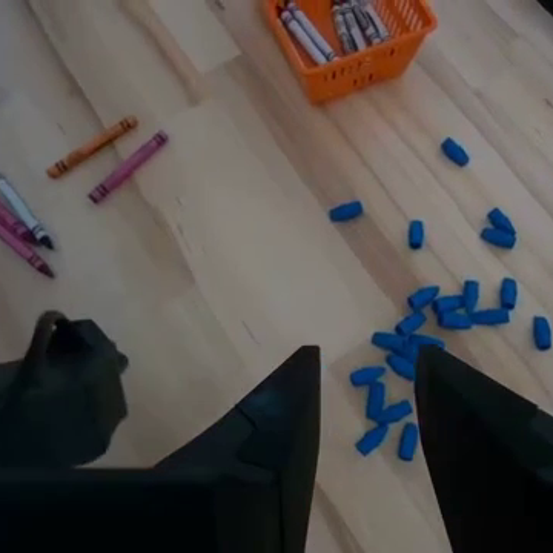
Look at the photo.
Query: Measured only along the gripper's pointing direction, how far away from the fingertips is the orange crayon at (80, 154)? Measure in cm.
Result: 31.4 cm in the pointing direction.
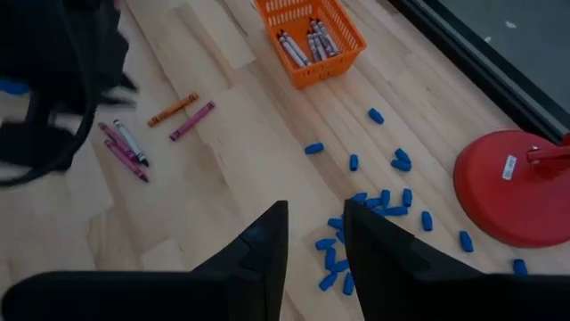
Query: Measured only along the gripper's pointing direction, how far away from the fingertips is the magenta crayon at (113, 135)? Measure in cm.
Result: 30.0 cm in the pointing direction.
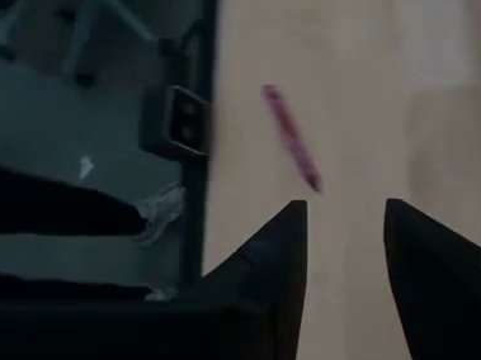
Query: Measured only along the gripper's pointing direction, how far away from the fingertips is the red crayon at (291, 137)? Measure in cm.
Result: 18.9 cm in the pointing direction.
